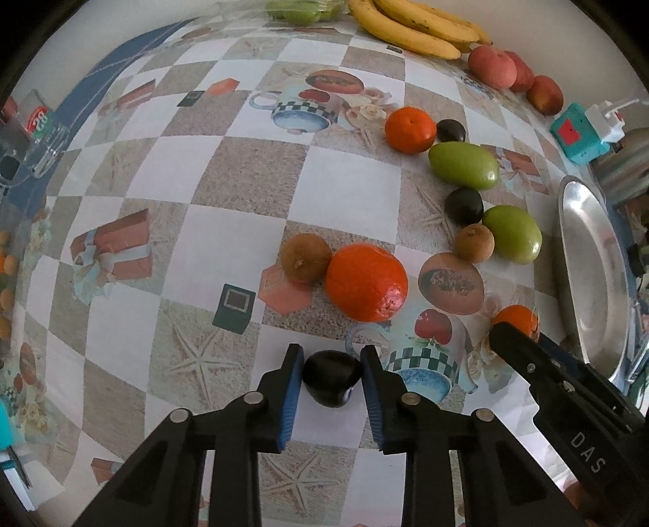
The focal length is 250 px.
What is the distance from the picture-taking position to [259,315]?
5.16 inches

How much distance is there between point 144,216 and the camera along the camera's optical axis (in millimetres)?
133

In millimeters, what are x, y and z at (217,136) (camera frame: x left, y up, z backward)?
(84, 113, -149)

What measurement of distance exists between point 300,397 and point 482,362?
120 mm

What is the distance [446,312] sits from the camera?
142mm

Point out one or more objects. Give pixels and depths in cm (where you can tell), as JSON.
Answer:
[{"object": "brown kiwi", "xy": [305, 258], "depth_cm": 11.9}, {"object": "small black plum", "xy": [332, 378], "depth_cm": 10.6}, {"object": "glass mug", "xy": [24, 149]}]

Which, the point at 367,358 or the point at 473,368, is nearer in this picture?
the point at 367,358

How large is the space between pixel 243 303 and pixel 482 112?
0.301 m

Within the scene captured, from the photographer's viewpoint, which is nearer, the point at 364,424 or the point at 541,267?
the point at 364,424

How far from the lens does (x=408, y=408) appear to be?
69mm

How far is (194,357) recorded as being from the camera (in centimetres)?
12.2

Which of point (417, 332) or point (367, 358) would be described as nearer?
point (367, 358)

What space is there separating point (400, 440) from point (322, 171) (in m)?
0.152

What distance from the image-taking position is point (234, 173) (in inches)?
5.68

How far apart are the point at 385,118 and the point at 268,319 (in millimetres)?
178

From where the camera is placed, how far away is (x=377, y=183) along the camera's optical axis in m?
0.153

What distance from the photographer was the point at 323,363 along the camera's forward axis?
0.110 m

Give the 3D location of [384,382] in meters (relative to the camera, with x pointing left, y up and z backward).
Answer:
(-0.021, -0.036, -0.086)
